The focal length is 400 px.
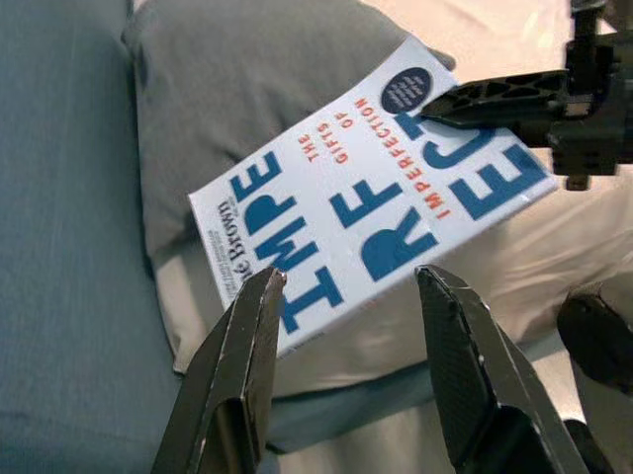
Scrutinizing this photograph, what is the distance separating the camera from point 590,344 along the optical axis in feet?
1.195

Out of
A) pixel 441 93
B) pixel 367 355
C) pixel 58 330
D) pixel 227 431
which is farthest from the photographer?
pixel 367 355

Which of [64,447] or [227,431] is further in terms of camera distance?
[64,447]

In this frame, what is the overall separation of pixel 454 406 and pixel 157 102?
350 millimetres

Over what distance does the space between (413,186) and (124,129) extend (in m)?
0.277

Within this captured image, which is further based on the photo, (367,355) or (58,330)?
(367,355)

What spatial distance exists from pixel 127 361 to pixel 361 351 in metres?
0.196

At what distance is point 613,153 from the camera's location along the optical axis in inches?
7.52

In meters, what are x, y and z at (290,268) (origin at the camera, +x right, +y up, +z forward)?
(-0.019, -0.019, 0.262)

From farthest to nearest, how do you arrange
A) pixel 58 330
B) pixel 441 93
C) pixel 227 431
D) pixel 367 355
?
pixel 367 355, pixel 441 93, pixel 58 330, pixel 227 431

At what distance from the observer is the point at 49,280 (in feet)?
0.672

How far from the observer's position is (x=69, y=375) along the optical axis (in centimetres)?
20.1

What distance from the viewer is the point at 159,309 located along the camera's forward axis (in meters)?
0.322

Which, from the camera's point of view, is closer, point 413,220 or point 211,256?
point 413,220

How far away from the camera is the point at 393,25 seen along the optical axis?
0.310 metres

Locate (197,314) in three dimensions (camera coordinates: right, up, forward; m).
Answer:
(-0.094, -0.058, 0.312)

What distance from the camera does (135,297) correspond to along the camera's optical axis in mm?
289

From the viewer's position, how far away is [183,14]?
379mm

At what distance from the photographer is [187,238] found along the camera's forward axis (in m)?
0.343

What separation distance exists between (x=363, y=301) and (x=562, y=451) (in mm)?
173

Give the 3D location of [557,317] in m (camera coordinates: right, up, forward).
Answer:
(0.216, -0.072, 0.371)

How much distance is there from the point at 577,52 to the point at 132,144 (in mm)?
352

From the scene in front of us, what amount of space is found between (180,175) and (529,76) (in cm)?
25.0
